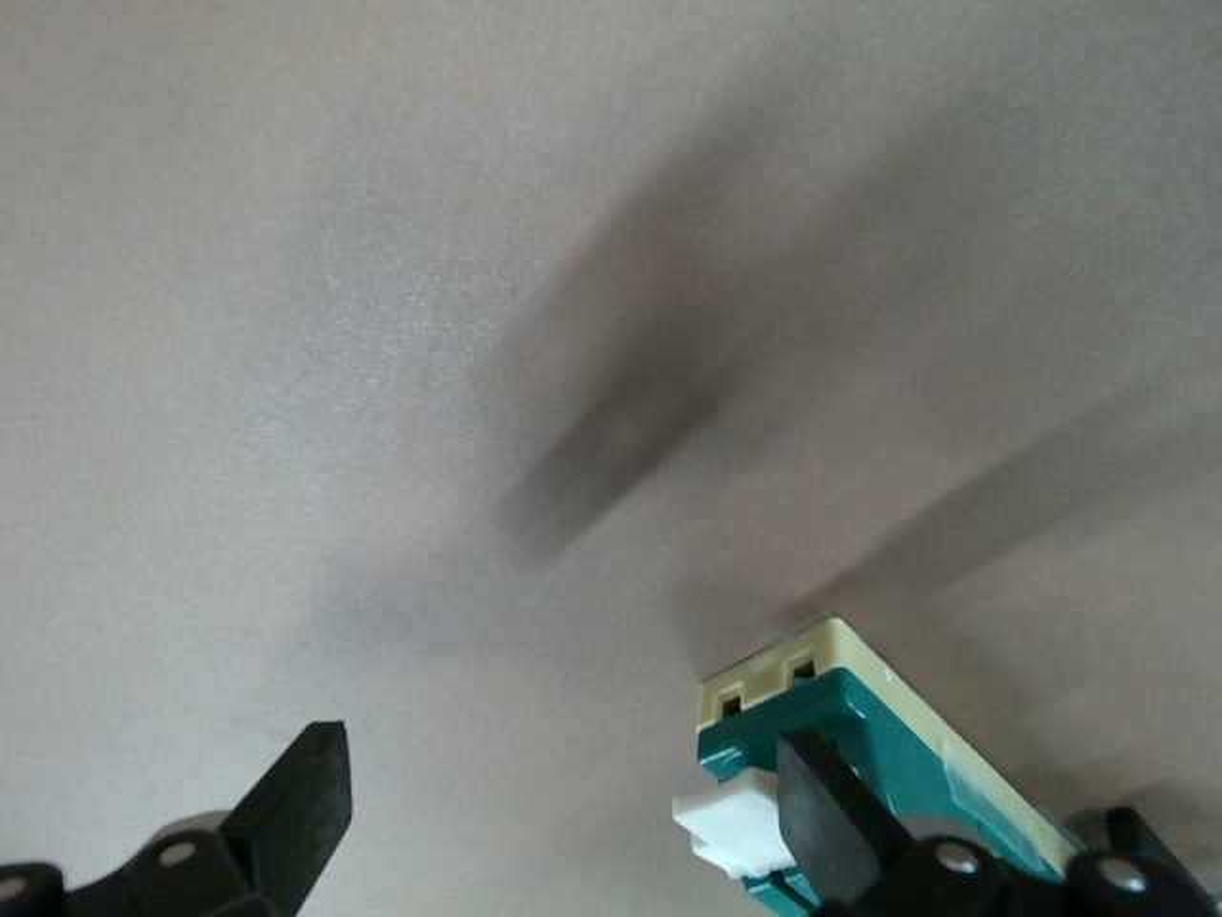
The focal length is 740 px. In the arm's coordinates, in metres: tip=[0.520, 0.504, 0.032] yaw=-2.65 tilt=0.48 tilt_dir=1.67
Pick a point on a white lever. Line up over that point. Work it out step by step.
White lever: at (726, 822)
Spot straight below the gripper: (598, 622)
Offset right in the image: about 0.038 m
Offset up in the image: about -0.017 m
Image right, in the arm's axes = (cos(yaw), sin(yaw)) = (cos(-2.65), sin(-2.65)) = (-0.882, -0.472)
Image up, in the arm's axes = (-sin(yaw), cos(yaw)) = (0.472, -0.882)
Move = offset right * image right + offset up * image up = 0.038 * (-0.882, -0.472) + (-0.017) * (0.472, -0.882) = (-0.042, -0.003) m
Target = tip + move = (0.520, 0.504) + (-0.042, -0.003) = (0.478, 0.501) m
Length of the move = sqrt((-0.042)^2 + (-0.003)^2) = 0.042 m
Lined up before the move (within 0.02 m)? 0.042 >= 0.02, so no
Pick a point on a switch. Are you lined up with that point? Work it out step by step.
Switch: at (877, 736)
Spot straight below the gripper: (598, 622)
Offset right in the image: about 0.067 m
Offset up in the image: about 0.003 m
Image right, in the arm's axes = (cos(yaw), sin(yaw)) = (cos(-2.65), sin(-2.65)) = (-0.882, -0.472)
Image up, in the arm's axes = (-sin(yaw), cos(yaw)) = (0.472, -0.882)
Move = offset right * image right + offset up * image up = 0.067 * (-0.882, -0.472) + 0.003 * (0.472, -0.882) = (-0.058, -0.034) m
Target = tip + move = (0.520, 0.504) + (-0.058, -0.034) = (0.462, 0.470) m
Length of the move = sqrt((-0.058)^2 + (-0.034)^2) = 0.067 m
Lined up (within 0.02 m)? 0.067 >= 0.02, so no
